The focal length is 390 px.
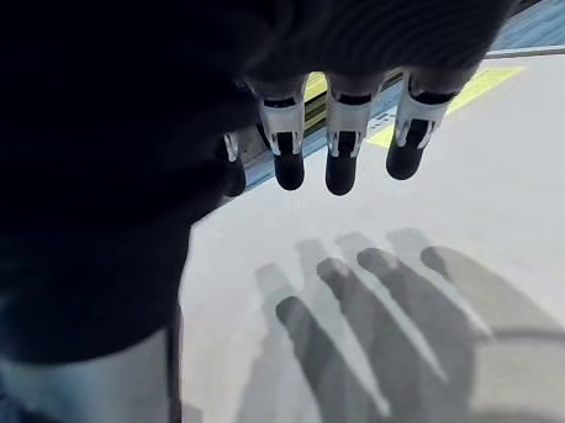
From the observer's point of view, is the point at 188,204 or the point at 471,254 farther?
the point at 471,254

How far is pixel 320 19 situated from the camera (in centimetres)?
7.1

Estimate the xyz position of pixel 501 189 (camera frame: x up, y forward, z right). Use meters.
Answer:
(0.010, 0.181, 0.101)

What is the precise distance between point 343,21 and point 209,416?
13.8cm

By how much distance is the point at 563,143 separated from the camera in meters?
0.192

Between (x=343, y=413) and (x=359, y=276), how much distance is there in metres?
0.063

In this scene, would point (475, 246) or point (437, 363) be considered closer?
point (437, 363)

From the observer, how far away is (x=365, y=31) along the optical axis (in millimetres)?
79

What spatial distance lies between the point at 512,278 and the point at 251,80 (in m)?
0.114

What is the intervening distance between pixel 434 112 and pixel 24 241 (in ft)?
0.371

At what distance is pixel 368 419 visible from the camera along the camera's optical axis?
117 millimetres

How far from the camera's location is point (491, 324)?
0.127 metres

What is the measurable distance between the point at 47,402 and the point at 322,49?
8.4 cm

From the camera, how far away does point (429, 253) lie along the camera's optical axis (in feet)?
0.541

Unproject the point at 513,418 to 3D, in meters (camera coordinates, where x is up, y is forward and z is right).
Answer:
(-0.056, 0.102, 0.062)

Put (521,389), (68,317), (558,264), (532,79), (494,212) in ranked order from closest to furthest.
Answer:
(68,317) → (521,389) → (558,264) → (494,212) → (532,79)

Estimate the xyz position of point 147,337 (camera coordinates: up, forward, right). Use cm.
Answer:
(-2.3, 7.1, -2.5)

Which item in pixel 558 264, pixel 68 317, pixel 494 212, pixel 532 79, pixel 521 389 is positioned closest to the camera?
pixel 68 317

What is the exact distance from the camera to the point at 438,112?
123 millimetres

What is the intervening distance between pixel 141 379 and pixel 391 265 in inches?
4.77

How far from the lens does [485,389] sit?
0.111 meters

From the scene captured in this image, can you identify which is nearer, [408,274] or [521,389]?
[521,389]

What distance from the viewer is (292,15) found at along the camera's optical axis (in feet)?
0.213
